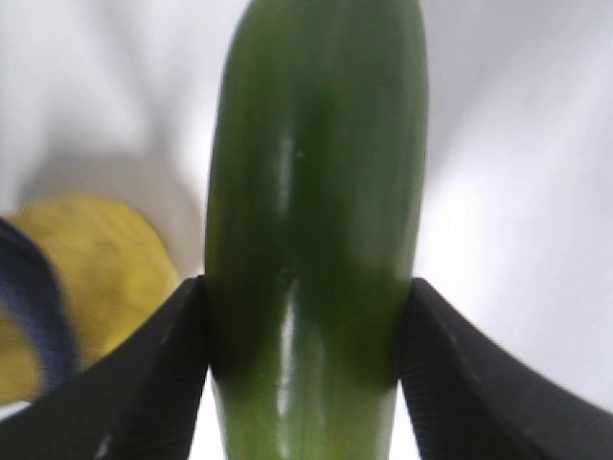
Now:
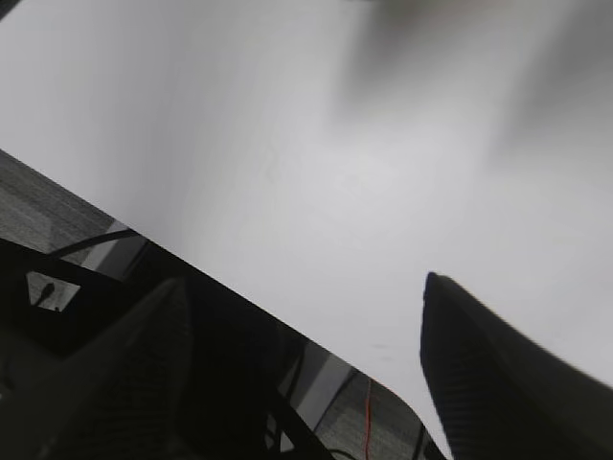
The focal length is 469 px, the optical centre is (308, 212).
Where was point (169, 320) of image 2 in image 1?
on the gripper
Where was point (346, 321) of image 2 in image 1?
out of view
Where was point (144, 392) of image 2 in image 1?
on the gripper
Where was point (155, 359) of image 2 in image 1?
on the gripper
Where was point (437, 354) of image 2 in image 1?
on the gripper
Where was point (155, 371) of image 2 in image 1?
on the gripper
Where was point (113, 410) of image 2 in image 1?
on the gripper
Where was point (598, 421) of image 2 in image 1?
on the gripper
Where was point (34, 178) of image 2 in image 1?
out of view
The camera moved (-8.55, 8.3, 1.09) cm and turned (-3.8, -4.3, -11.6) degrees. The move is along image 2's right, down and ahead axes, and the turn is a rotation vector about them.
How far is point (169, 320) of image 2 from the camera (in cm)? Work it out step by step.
Match in image 1: it moves with the camera, so can't triangulate
Estimated depth ≈ 10.2 cm
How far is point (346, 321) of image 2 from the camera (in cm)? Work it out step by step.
Match in image 1: out of view, so can't triangulate
Estimated depth ≈ 28.4 cm
